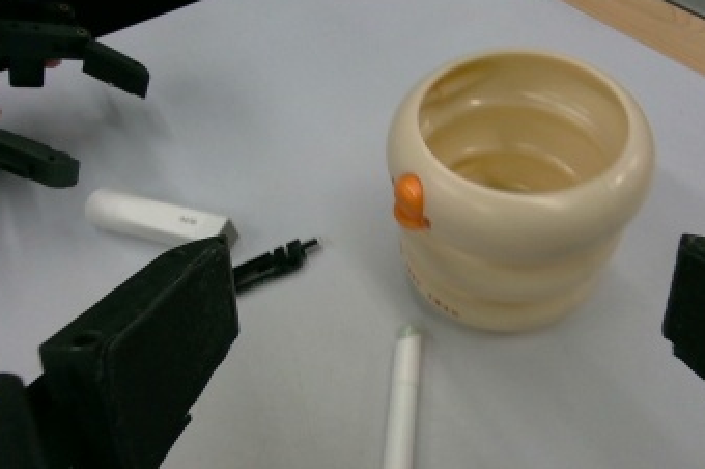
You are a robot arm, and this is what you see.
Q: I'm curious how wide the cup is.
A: 9.2 cm
